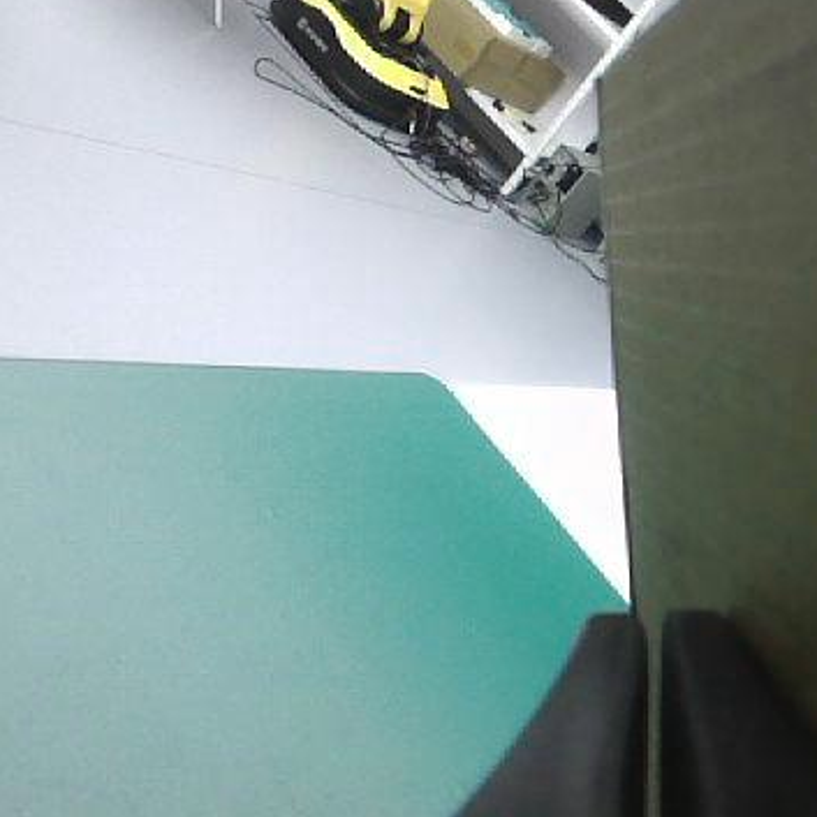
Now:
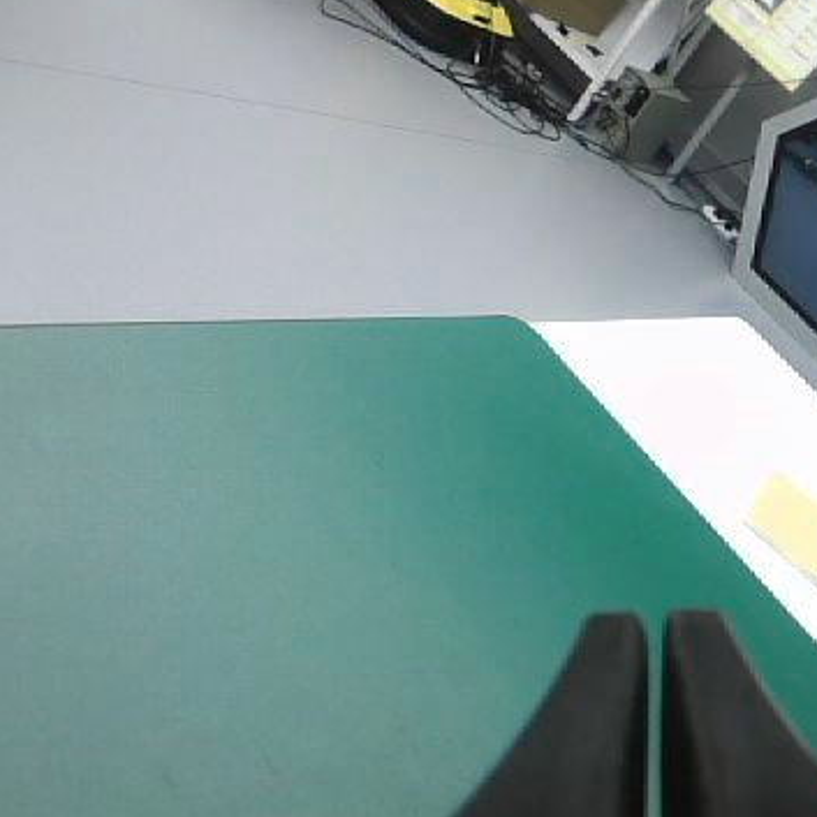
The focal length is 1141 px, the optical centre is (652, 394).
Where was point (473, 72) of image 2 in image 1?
[407, 142]
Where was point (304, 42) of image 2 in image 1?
[236, 102]
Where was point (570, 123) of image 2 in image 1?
[502, 196]
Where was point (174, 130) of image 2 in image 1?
[95, 181]
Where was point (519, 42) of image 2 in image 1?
[455, 115]
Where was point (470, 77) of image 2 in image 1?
[404, 146]
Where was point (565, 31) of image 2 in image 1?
[501, 107]
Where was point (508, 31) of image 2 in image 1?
[444, 103]
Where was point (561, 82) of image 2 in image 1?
[494, 156]
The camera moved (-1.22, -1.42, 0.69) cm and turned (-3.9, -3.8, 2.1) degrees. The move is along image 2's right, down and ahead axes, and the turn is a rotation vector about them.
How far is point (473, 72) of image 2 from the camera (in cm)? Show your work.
In image 1: (407, 142)
Lens distortion: small
Without the rotation = (407, 142) rotated by (3.9, 3.8, -2.1) degrees = (471, 71)
Parallax in x = 471 − 473 = -2 px, too small to triangulate
Depth by eye ≈ 419.5 cm
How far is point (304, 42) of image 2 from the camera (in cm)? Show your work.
In image 1: (236, 102)
Lens distortion: small
Without the rotation = (236, 102) rotated by (3.9, 3.8, -2.1) degrees = (301, 39)
Parallax in x = 301 − 304 = -3 px, too small to triangulate
Depth by eye ≈ 340.6 cm
